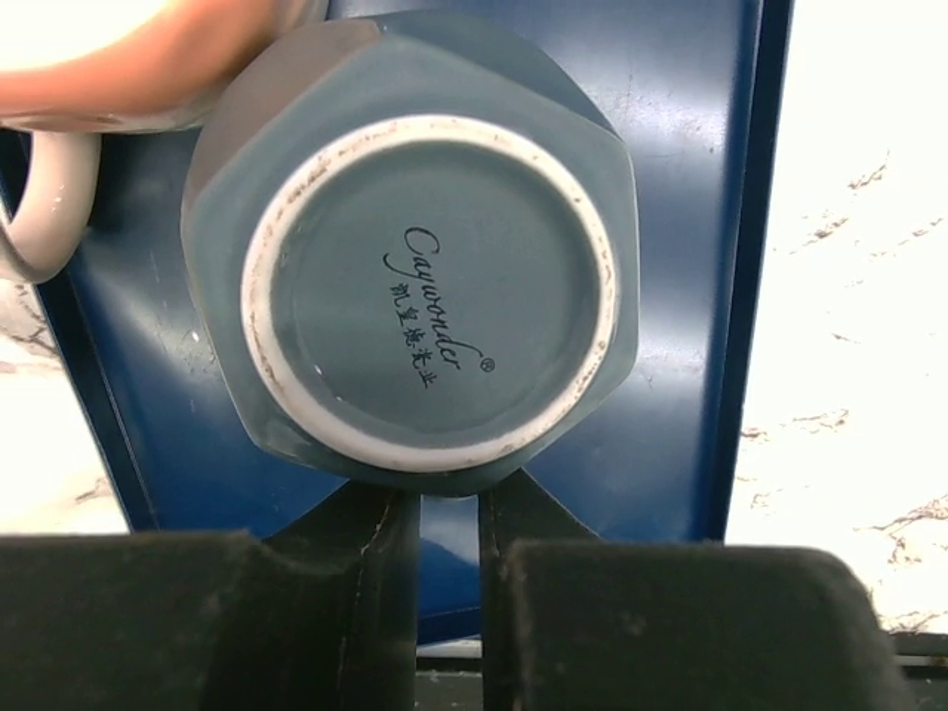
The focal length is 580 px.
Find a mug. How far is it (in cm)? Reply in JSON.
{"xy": [409, 218], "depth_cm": 6.9}
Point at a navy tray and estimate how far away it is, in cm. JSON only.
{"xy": [683, 74], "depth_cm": 17.5}
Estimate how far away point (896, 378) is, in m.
0.24
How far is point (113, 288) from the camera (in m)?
0.17
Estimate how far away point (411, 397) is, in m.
0.08
